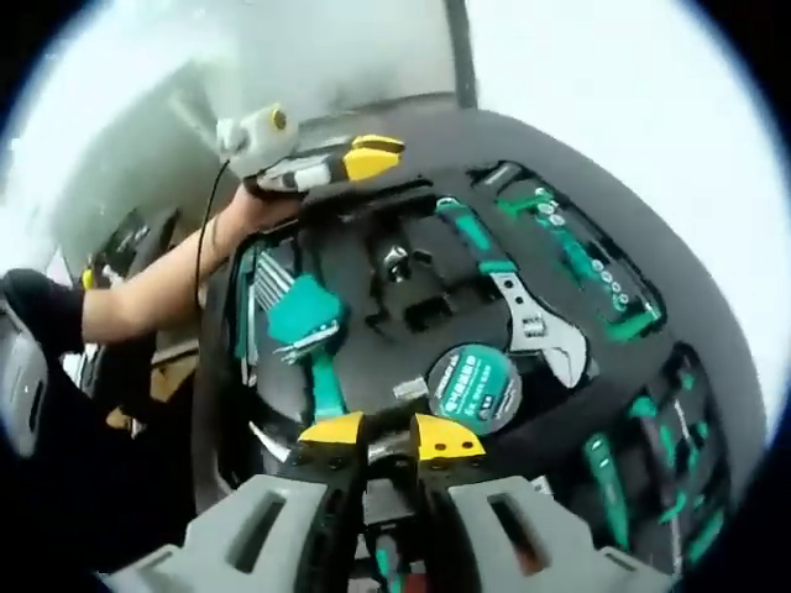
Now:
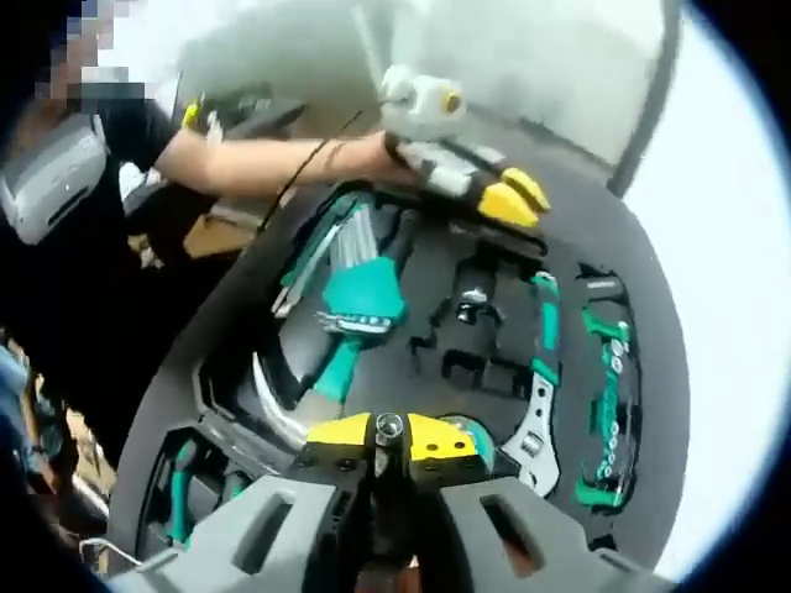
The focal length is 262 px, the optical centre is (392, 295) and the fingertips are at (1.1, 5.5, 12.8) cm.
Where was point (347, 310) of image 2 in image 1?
[297, 334]
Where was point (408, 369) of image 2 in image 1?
[381, 345]
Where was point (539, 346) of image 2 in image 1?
[476, 252]
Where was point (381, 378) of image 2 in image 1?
[363, 368]
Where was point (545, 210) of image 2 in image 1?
[402, 147]
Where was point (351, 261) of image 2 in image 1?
[276, 296]
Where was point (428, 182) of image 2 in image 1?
[301, 196]
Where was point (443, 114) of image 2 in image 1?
[276, 133]
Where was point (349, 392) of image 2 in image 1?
[345, 400]
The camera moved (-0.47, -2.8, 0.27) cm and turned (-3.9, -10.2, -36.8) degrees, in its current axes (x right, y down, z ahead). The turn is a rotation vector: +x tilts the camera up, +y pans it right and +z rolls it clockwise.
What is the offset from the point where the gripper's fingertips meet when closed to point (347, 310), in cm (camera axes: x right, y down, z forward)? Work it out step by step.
In image 1: (297, 334)
Lens distortion: small
Corrected for the turn = (297, 334) rotated by (3.9, 10.2, 36.8) degrees = (346, 268)
Disparity in y = 268 − 310 = -42 px
Pixels from centre = 268 − 295 = -27 px
Depth = (focal length × move down − pixels from centre × move ahead) / disparity = (262 × (-2.8) − (-27) × 0.27) / (-42) = (-733.6 − (-7.29)) / (-42) = -726.31 / (-42) = 17.3 cm
Right of the camera = (x − centre x) × depth / focal length = (347 − 392) × 17.3 / 262 = -3.0 cm
Down from the camera = (y − centre y) × depth / focal length = (310 − 295) × 17.3 / 262 = 1.0 cm
Offset = (right, down, depth) − fingertips = (-3.0, 1.0, 17.3) − (1.1, 5.5, 12.8) = (-4.1, -4.5, 4.5) cm
Would closing now pinch that exact spot? no
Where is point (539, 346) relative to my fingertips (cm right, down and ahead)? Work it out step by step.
In image 1: (476, 252)
Lens distortion: too large to triangulate
Estimated depth ≈ 17.6 cm
Right of the camera ≈ 11.3 cm
Down from the camera ≈ 4.0 cm
Offset = (right, down, depth) − fingertips = (11.3, 4.0, 17.6) − (1.1, 5.5, 12.8) = (10.2, -1.5, 4.8) cm
Would closing now pinch that exact spot? no
